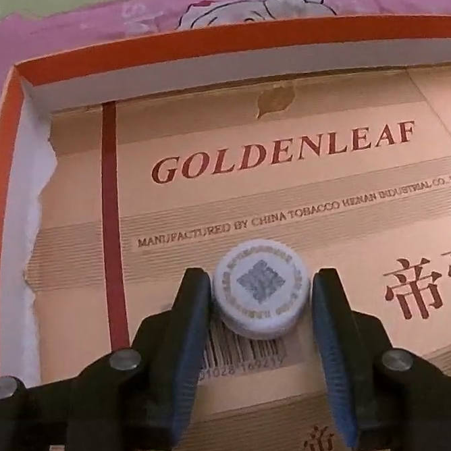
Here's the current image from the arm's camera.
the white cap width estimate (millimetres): 27
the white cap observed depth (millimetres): 114
